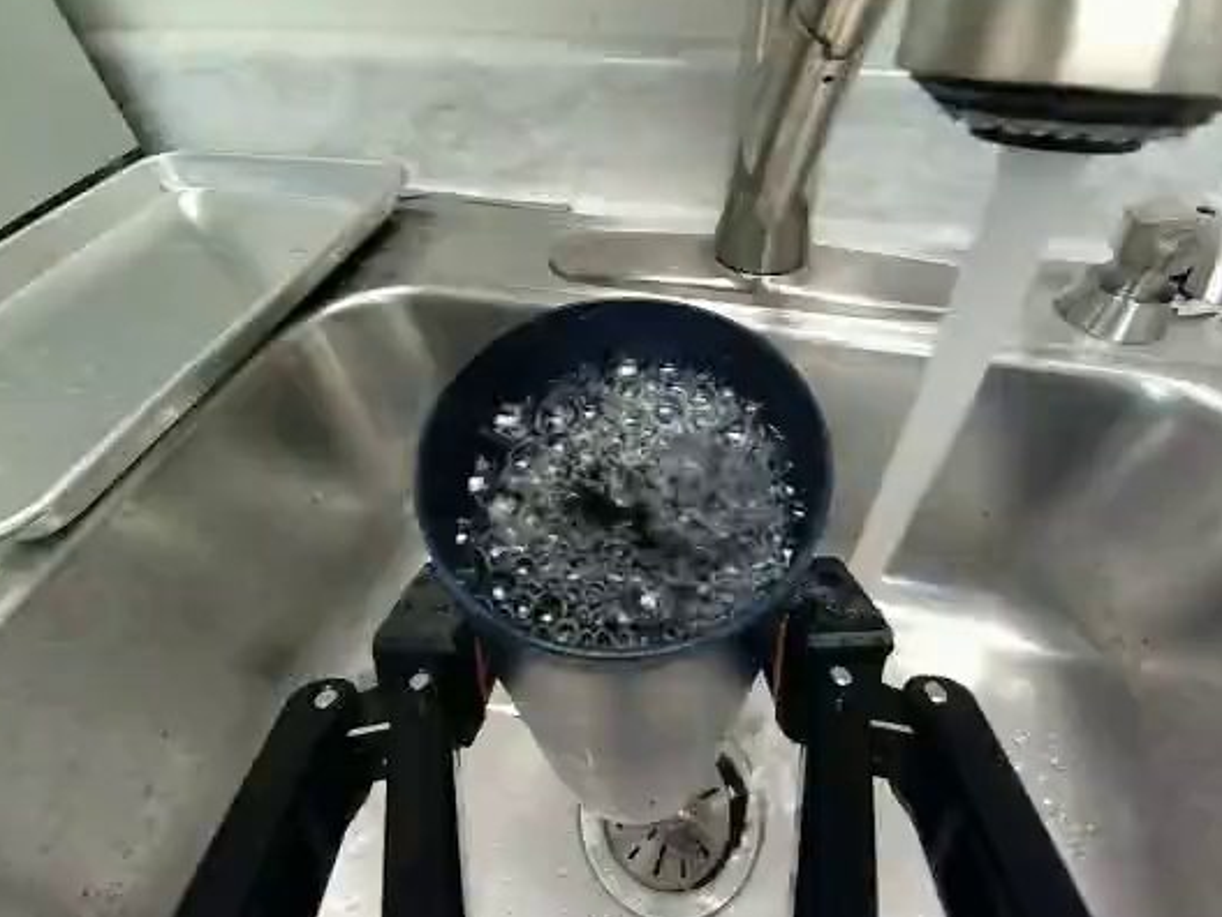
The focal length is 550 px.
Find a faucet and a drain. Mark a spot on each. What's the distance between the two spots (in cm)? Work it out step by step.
Faucet: pixel (1105, 3), depth: about 7.1 cm
Drain: pixel (674, 871), depth: about 32.4 cm
Gap in the image plane: about 31.8 cm
Depth gap = 32.4 - 7.1 = 25.3 cm
Distance = sqrt(gap in the image plane^2 + depth gap^2) = sqrt(31.8^2 + 25.3^2) = 40.6 cm
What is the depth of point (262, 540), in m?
0.330
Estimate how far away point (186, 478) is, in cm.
27.7
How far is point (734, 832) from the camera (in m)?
0.333
